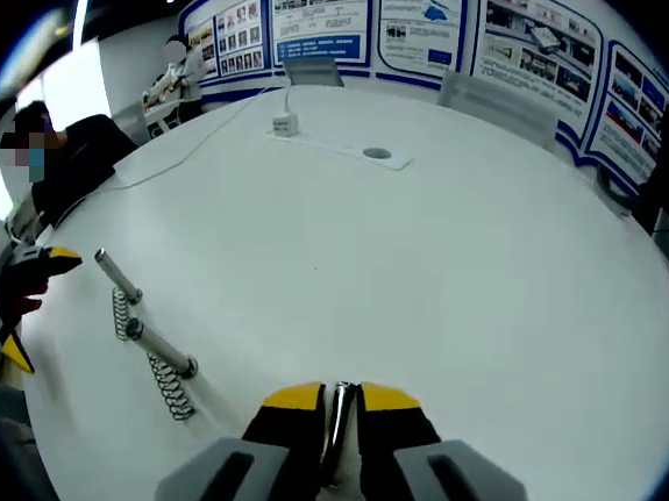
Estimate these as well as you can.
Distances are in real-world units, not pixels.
The Euclidean distance from the spot at pixel (271,178) to the spot at pixel (439,374) measures 10.4 inches.
The Euclidean distance from the spot at pixel (411,262) to the spot at pixel (382,162) measures 6.9 inches.
The Euclidean distance from the spot at pixel (398,251) to the spot at pixel (514,409) measures 5.9 inches.
The spot at pixel (495,235) lies at roughly 8.2 inches from the camera.
For the spot at pixel (514,409) versus the spot at pixel (271,178), the deeper object is the spot at pixel (271,178).
The spot at pixel (411,262) sits 7.3 inches from the camera.
